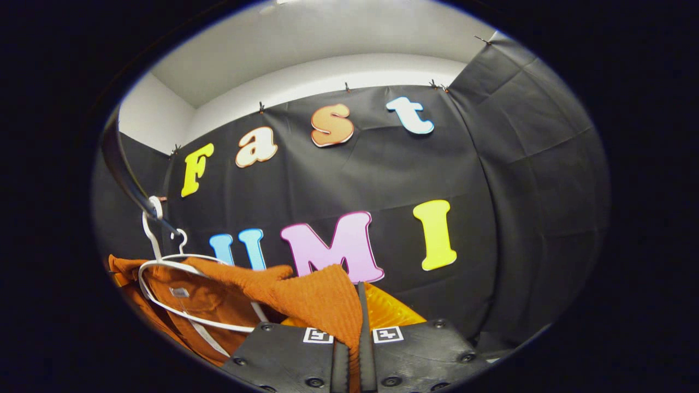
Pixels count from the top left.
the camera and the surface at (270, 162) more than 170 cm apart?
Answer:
no
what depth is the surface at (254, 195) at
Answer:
65.4 cm
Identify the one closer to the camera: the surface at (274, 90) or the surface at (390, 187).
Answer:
the surface at (390, 187)
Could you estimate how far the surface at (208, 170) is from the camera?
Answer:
67.2 cm
